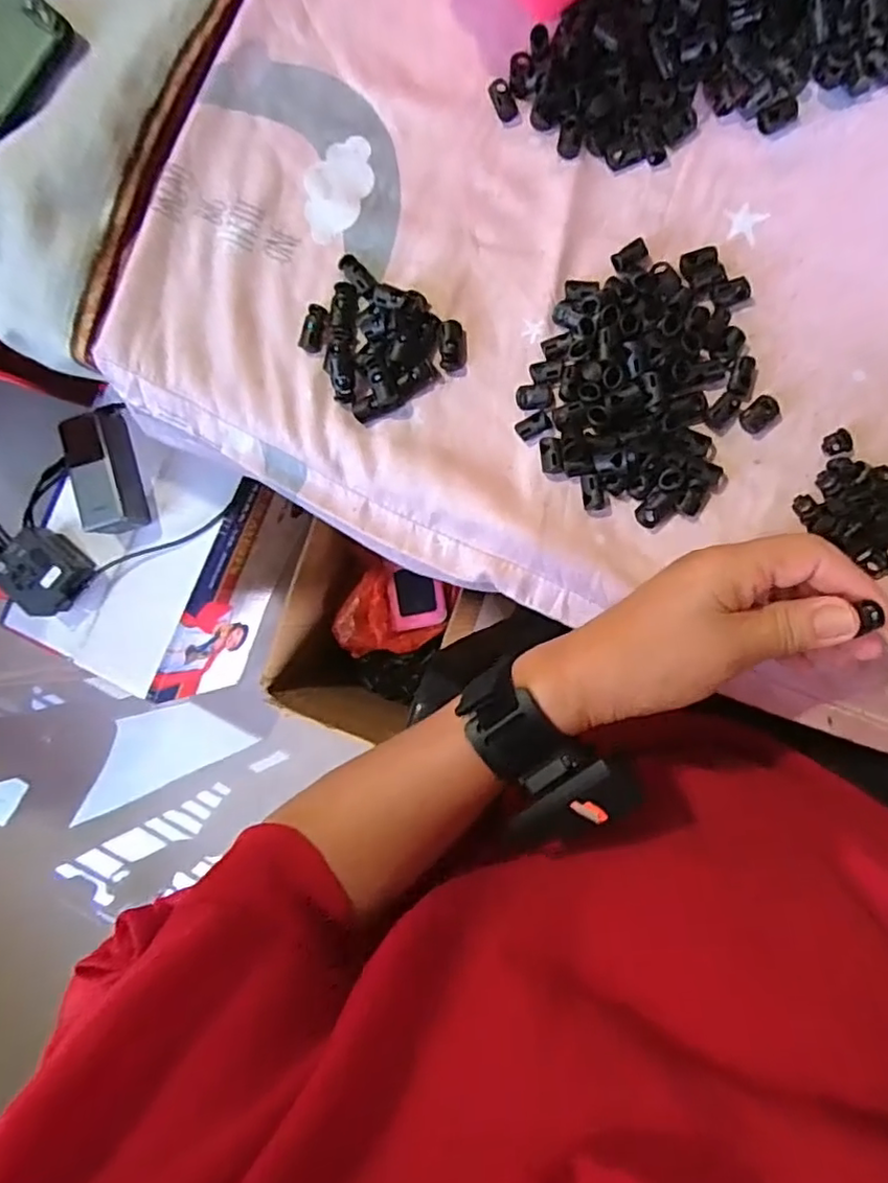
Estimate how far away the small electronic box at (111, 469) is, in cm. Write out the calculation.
Edge pixels: (88, 412), (121, 534)
Real size ≈ 14.3 cm
Size in pixels = √((121 − 88)² + (534 − 412)²) = 126 px
Focal length ≈ 640 px
Depth = focal length × real size ÷ size in pixels = 640 × 14.3 ÷ 126 = 72.6 cm
